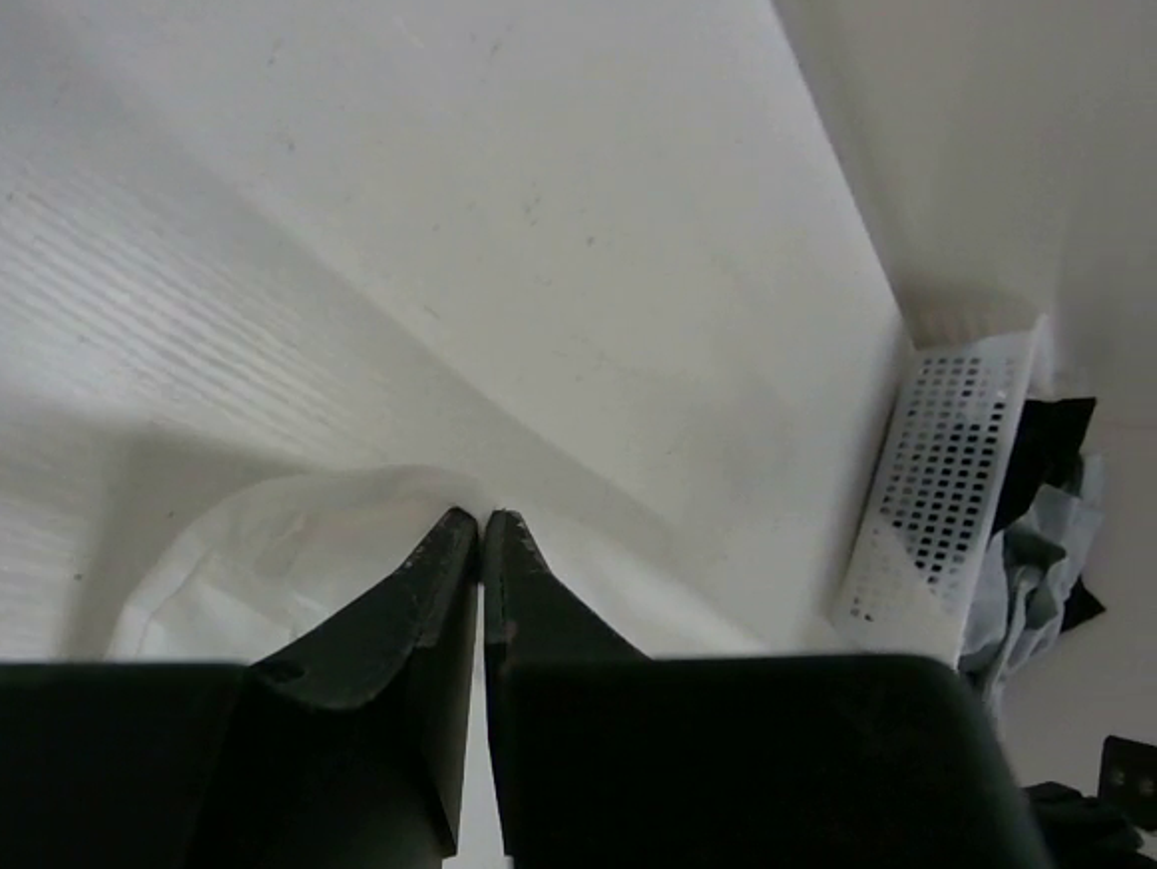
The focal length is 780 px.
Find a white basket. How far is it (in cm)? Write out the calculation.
Pixel: (907, 590)
Edges: (876, 470), (996, 501)
Apparent span = √((996 − 876)² + (501 − 470)²) = 124 px
True span ≈ 10.1 cm
Depth = focal length × true span ÷ apparent span = 780 × 10.1 ÷ 124 = 63.5 cm
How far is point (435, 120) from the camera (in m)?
0.271
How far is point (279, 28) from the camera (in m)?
0.223
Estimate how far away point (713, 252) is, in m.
0.429
